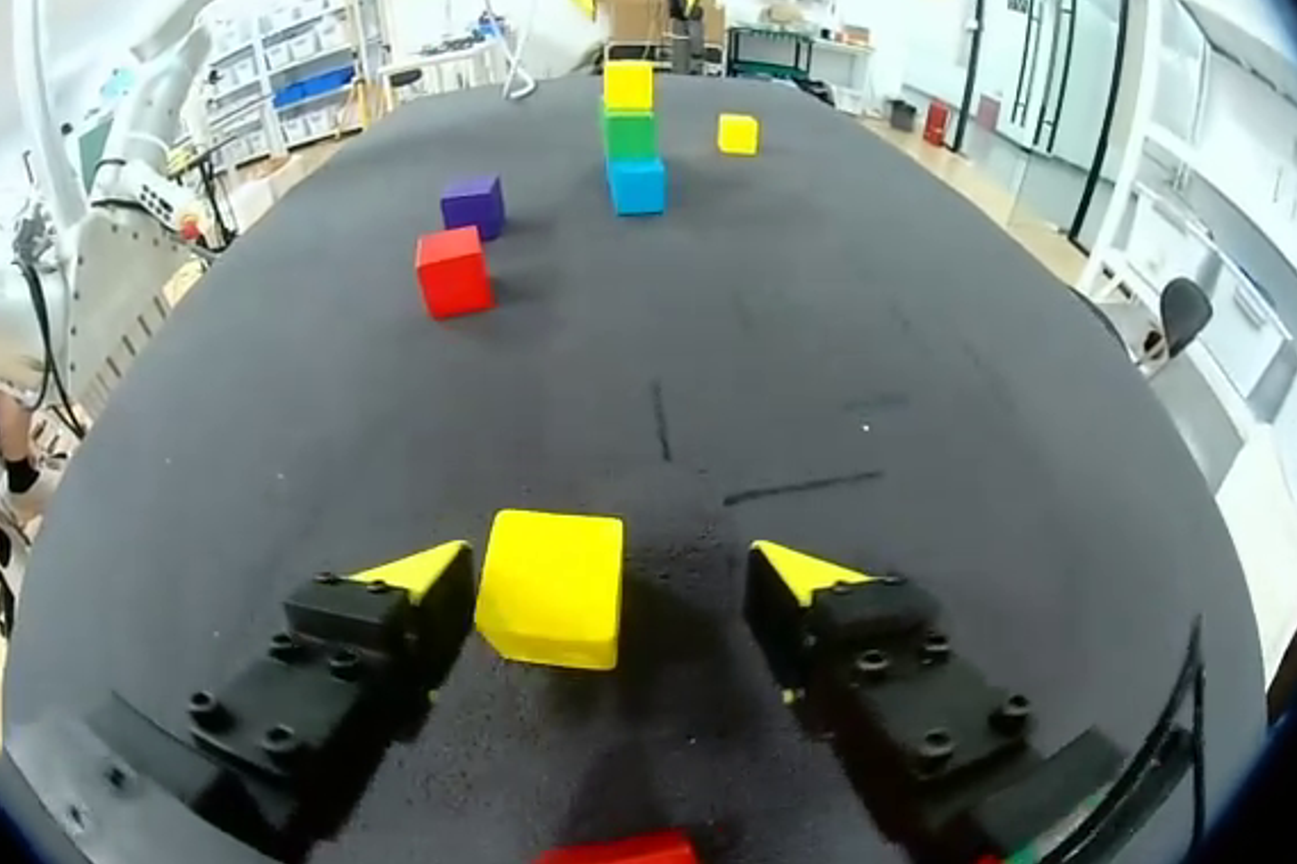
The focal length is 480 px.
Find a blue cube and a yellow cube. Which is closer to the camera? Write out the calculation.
Blue cube: at (637, 178), depth ≈ 27.1 cm
Yellow cube: at (555, 566), depth ≈ 9.2 cm
Depths: 9.2 < 27.1
Closer: yellow cube
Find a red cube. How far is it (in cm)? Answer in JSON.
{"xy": [454, 279], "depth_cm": 20.0}
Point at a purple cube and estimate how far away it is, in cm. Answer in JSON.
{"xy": [468, 201], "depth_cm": 24.8}
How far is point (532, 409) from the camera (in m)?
0.171
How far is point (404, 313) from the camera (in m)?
0.215
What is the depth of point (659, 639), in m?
0.112
